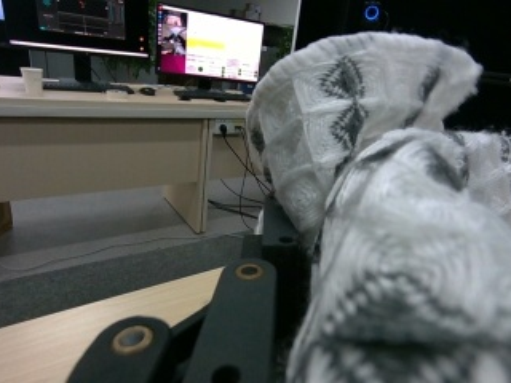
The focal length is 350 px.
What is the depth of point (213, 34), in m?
1.884
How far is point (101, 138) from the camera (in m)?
1.456
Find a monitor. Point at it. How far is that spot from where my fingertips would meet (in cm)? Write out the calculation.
Where the fingertips would meet: at (310, 211), depth ≈ 11.2 cm
Monitor: at (209, 43), depth ≈ 190.2 cm
Forward = object depth − fingertip depth = 190.2 − 11.2 = 179.0 cm
Right of the fingertips ≈ -38.5 cm
Down from the fingertips ≈ -82.0 cm
Total distance = √(forward² + right² + down²) = √(179.0² + (-38.5)² + (-82.0)²) = 200.6 cm
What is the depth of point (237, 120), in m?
1.783
